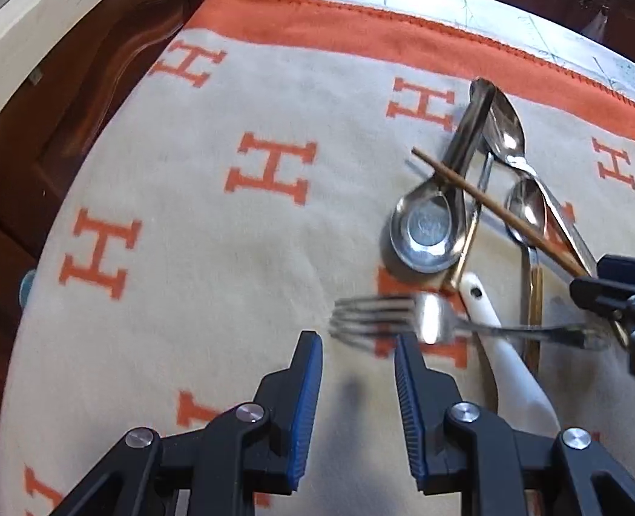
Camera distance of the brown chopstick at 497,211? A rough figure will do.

0.18 meters

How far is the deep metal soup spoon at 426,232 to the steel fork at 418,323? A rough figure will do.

0.05 meters

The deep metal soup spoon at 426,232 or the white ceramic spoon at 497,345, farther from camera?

the deep metal soup spoon

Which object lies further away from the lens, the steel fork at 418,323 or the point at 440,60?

the point at 440,60

